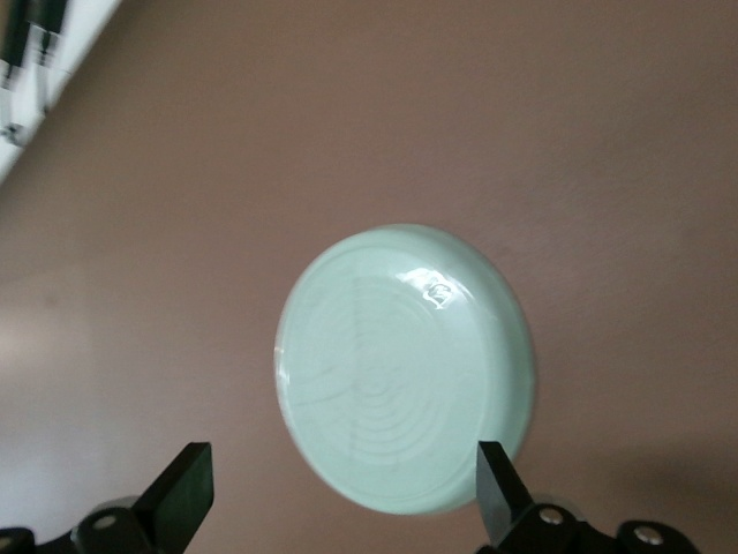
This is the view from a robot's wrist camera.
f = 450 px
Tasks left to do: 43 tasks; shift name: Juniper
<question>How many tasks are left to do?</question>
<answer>43 tasks</answer>
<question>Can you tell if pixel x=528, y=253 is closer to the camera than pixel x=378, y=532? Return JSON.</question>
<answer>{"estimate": true}</answer>
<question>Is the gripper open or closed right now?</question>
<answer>The gripper is open, with a wide gap between its two black fingers.</answer>
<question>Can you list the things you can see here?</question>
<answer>I can see a pale green plate on a brown surface, two black gripper fingers, and some dark objects with thin metal parts against a white area in the top left corner.</answer>
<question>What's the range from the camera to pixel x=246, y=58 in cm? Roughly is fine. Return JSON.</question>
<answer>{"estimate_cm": 39}</answer>
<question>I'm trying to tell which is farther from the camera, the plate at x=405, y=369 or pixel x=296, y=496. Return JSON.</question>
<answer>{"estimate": "pixel x=296, y=496"}</answer>
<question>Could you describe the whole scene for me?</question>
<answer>A glossy, pale mint-green round plate rests on a plain brown surface, with light reflecting off it. Two black gripper fingers reach in from the bottom edge, the right one overlapping the plate's edge in view. In the top left corner there is a white area with some dark objects that have thin metal parts.</answer>
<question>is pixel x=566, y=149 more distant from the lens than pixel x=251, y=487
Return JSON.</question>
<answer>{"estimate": false}</answer>
